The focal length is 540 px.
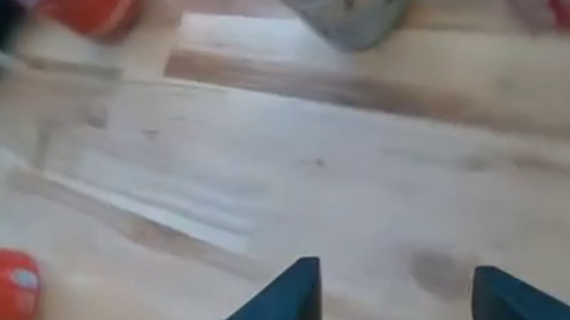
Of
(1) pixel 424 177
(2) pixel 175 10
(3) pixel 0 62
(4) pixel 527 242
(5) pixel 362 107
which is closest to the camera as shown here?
(4) pixel 527 242

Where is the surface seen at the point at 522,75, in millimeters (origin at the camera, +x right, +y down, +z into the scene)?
(101, -36, 222)

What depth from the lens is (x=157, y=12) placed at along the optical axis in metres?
0.388

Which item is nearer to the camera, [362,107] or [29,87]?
[362,107]

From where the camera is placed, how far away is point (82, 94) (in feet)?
1.360

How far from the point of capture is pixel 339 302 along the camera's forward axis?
245mm

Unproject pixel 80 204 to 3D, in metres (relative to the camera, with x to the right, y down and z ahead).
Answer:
(-0.134, 0.030, 0.381)

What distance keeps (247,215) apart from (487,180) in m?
0.129

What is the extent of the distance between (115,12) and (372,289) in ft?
0.854

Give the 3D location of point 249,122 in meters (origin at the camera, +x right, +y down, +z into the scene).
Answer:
(-0.019, -0.020, 0.310)

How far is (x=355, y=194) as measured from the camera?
10.07 inches

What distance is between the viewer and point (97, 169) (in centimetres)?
38.0

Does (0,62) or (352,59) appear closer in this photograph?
(352,59)

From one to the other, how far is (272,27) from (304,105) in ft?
0.192

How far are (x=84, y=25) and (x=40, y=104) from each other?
92mm

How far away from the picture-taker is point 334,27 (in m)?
0.261

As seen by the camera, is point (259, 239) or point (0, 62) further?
point (0, 62)

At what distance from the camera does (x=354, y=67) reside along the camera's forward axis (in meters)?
0.276

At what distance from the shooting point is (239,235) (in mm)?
291

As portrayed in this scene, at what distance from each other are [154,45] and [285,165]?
0.494 feet

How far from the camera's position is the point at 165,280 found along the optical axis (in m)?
0.314

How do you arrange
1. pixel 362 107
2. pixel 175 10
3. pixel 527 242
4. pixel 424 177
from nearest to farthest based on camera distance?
pixel 527 242 → pixel 424 177 → pixel 362 107 → pixel 175 10

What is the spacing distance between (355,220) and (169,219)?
0.124 meters
